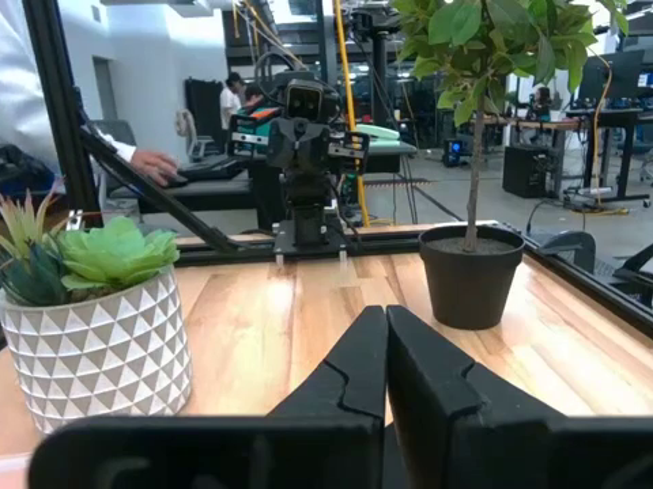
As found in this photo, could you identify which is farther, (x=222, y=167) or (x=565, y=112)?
(x=565, y=112)

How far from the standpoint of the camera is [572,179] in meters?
4.536

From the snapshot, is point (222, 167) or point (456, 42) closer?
point (456, 42)

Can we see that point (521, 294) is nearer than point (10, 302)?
No

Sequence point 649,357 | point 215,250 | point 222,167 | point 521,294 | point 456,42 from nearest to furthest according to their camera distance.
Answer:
point 456,42 → point 649,357 → point 521,294 → point 215,250 → point 222,167

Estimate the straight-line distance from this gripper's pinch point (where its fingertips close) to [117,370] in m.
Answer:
0.294

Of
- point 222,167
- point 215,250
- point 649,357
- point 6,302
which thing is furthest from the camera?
point 222,167

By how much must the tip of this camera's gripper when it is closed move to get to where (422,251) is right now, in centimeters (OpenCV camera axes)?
(9.5, -1.1, 39.6)

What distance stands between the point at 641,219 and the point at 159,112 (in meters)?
4.705

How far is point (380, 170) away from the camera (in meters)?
1.150

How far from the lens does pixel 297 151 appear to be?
0.539m

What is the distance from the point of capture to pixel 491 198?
452.0 cm

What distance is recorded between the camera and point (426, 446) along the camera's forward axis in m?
0.071

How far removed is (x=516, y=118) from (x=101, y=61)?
432.5 centimetres

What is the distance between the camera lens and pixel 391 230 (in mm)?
886

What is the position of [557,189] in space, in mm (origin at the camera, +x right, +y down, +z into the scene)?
(2360, -564, 4404)

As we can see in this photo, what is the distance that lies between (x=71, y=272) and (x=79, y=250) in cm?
1.7

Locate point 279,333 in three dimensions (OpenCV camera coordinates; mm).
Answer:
(-54, 104, 521)

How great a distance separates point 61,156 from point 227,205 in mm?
495

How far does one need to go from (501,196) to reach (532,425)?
4997 mm

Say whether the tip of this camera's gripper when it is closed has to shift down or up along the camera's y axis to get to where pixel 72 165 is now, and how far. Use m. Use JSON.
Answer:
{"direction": "up", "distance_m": 0.145}

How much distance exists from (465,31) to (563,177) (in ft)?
15.799

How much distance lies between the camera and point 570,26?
1.284ft

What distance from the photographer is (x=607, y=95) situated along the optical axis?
3.990 metres

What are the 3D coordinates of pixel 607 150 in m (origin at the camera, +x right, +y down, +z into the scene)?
(2.800, -0.943, 4.255)

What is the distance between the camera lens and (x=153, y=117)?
4719 millimetres

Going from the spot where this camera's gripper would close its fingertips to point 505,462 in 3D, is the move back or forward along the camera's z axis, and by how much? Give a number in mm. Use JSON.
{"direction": "back", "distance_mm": 64}
